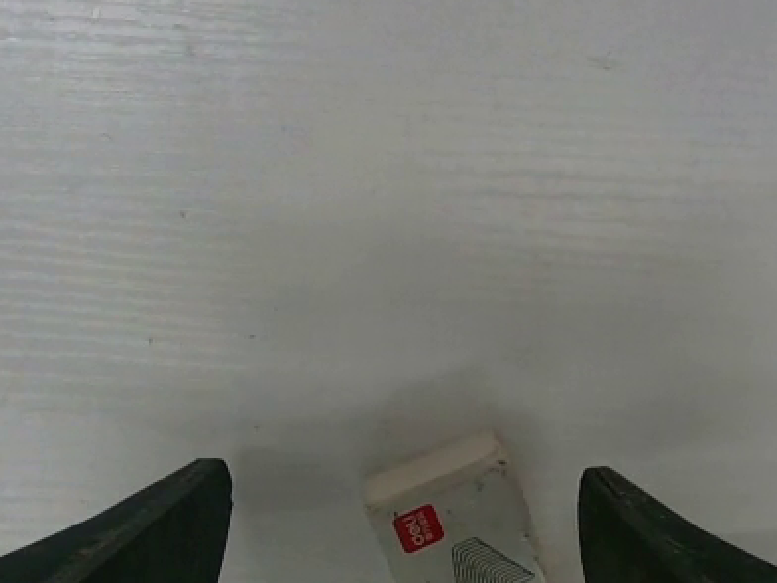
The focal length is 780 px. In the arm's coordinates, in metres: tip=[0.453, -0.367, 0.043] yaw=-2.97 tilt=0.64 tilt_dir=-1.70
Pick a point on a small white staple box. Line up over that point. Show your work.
Small white staple box: at (466, 574)
Where the gripper would land: (395, 471)
Gap right in the picture ≈ 0.014 m
Gap up in the picture ≈ -0.022 m
Picture right, in the arm's axes = (cos(yaw), sin(yaw)) = (cos(-2.97), sin(-2.97)) = (-0.985, -0.171)
Picture up, in the arm's axes = (-sin(yaw), cos(yaw)) = (0.171, -0.985)
Move = gap right × picture right + gap up × picture up = 0.014 × (-0.985, -0.171) + (-0.022) × (0.171, -0.985) = (-0.018, 0.019) m
Target = tip + move = (0.453, -0.367) + (-0.018, 0.019) = (0.435, -0.348) m
Length of the move = √((-0.018)² + 0.019²) = 0.026 m
Lined up to begin with (within 0.02 m)? 0.026 ≥ 0.02, so no
